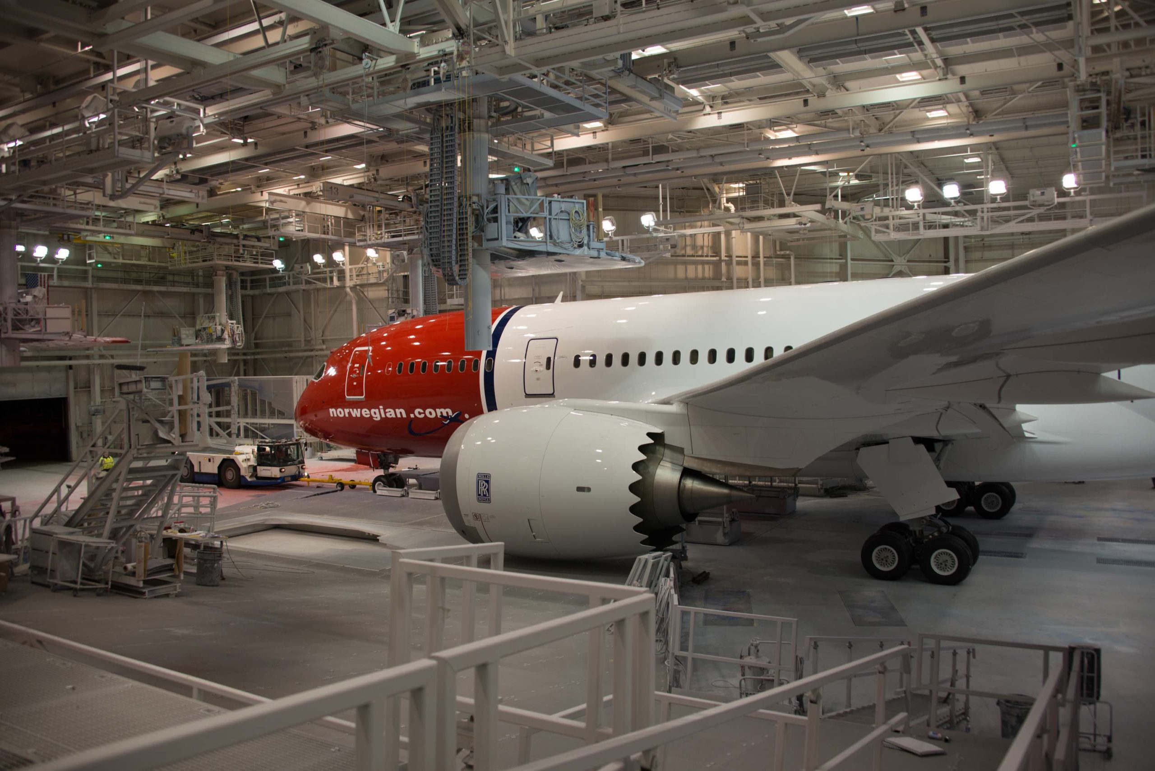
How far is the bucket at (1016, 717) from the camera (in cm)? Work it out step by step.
Opposite edges: (1012, 694), (1012, 739)
Real span ≈ 31.1 cm
Span in pixels = 739 − 694 = 45 px
Focal length ≈ 840 px
Distance from the camera = focal length × real span / span in pixels = 840 × 31.1 / 45 = 580.5 cm
